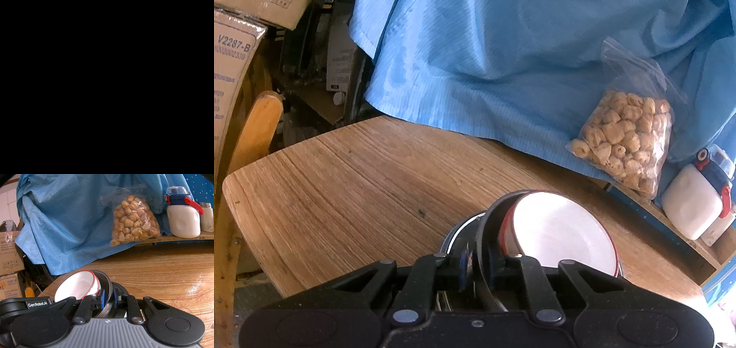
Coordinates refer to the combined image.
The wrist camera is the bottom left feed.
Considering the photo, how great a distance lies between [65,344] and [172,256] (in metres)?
0.354

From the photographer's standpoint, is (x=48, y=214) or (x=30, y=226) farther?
(x=48, y=214)

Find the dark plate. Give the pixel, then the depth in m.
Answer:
[107,281], 0.152 m

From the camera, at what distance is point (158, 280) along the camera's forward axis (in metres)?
0.220

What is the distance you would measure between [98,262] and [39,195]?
1.445ft

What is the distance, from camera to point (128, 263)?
1.123ft

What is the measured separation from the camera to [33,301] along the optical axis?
0.095 meters

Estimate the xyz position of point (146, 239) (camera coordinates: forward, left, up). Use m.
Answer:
(0.287, -0.121, 0.086)

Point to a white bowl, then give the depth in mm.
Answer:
(79, 286), 171 mm

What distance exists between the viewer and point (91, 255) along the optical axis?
435 mm

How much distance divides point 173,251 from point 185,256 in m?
0.060

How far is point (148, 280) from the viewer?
23.5cm

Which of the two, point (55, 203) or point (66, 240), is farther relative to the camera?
point (66, 240)

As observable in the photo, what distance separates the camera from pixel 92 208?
13.77 inches

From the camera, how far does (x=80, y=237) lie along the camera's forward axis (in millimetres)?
434

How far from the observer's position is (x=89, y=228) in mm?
418

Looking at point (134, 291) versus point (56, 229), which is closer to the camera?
point (134, 291)

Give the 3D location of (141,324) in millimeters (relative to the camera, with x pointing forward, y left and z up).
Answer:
(51, -21, -36)

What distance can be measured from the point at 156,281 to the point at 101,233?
0.320m
